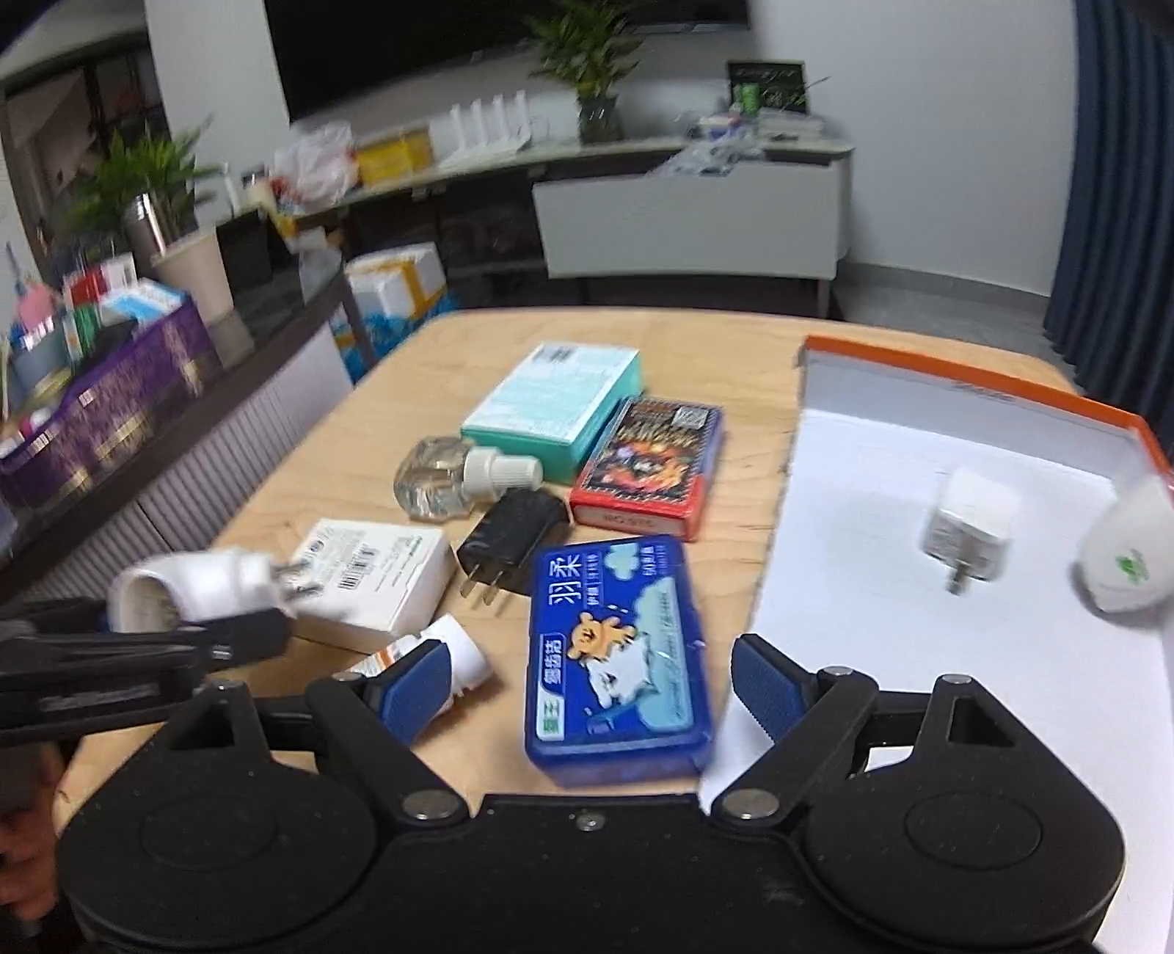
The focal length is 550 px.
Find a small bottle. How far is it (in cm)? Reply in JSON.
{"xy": [446, 475], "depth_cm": 27.2}
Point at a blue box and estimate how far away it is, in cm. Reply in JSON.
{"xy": [617, 704], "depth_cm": 16.2}
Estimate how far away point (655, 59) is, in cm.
103.5
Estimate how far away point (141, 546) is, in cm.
38.4
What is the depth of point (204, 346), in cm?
40.5
